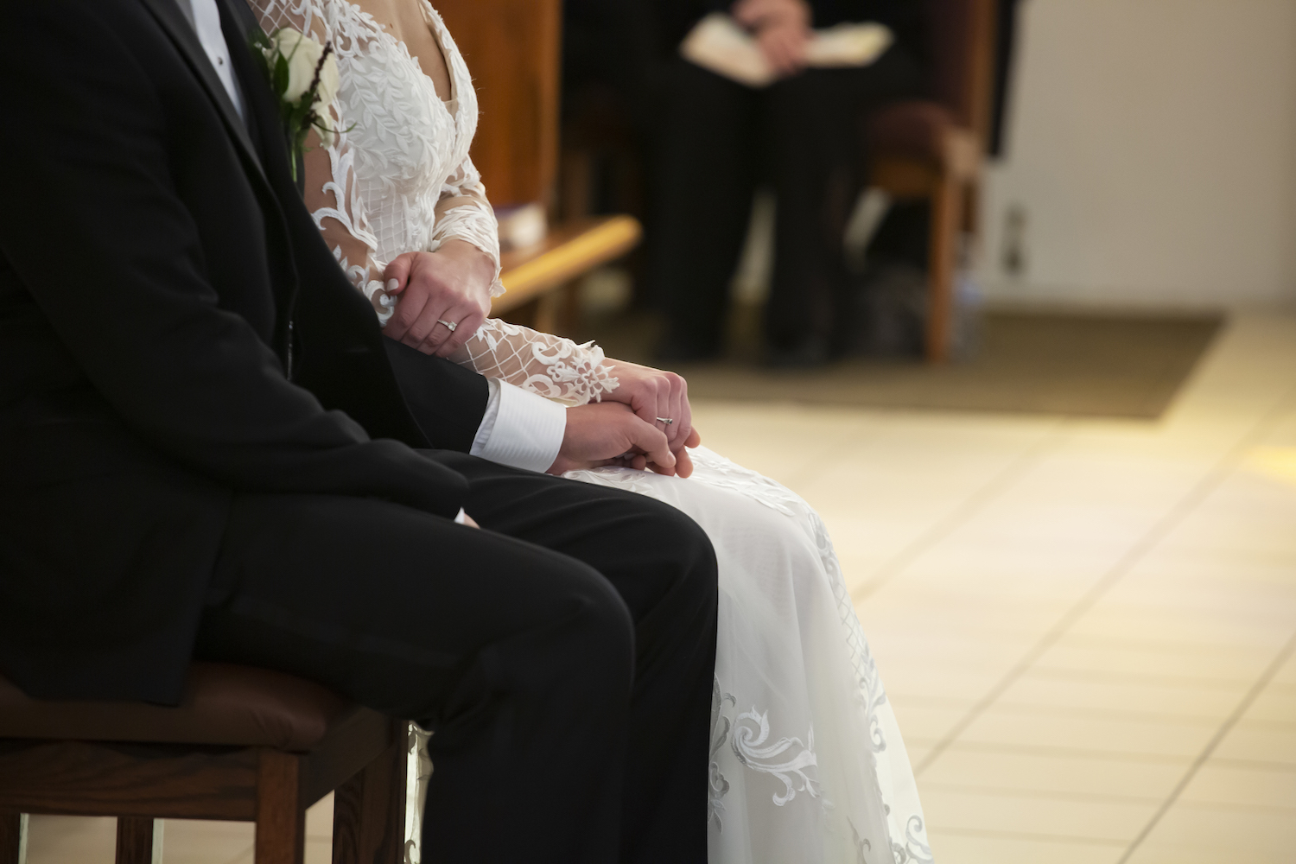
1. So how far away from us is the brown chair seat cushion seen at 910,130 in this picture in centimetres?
456 centimetres.
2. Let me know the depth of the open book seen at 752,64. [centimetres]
451 centimetres.
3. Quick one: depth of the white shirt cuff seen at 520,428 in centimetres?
252 centimetres.
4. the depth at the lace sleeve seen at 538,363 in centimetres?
257 centimetres.
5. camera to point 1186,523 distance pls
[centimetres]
366 centimetres.
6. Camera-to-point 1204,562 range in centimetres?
349 centimetres.
